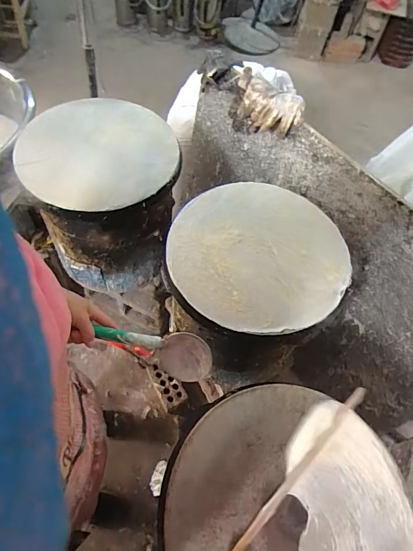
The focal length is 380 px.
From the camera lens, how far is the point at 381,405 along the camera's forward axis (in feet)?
4.052

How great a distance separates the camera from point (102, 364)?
154.0 centimetres

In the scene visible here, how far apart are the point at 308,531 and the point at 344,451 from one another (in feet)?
0.426

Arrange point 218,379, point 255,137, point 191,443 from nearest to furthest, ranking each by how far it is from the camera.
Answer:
1. point 191,443
2. point 218,379
3. point 255,137

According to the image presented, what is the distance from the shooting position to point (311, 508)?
1.856ft

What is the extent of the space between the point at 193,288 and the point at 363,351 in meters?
0.726

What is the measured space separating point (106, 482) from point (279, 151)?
1228 mm

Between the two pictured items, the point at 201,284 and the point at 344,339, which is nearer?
the point at 201,284

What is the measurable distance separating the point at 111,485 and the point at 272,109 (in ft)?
4.262

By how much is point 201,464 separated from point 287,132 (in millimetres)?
855

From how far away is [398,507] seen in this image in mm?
594

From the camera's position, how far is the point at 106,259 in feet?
3.371

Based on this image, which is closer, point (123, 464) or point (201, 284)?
point (201, 284)

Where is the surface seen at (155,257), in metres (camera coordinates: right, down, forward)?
(-0.155, -0.056, 1.139)

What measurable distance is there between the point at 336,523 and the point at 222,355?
39.8cm

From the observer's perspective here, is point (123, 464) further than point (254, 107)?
Yes

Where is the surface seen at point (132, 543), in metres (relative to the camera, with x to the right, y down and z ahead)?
(-0.239, 0.869, 1.218)

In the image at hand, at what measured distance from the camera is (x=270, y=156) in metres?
1.138

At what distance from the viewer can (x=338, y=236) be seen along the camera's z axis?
2.807 ft

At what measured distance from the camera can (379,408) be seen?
1247 millimetres

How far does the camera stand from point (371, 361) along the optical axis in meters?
1.197

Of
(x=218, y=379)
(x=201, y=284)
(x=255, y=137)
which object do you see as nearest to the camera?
(x=201, y=284)

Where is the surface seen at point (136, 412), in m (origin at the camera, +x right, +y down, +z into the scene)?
(-0.268, 0.523, 1.441)
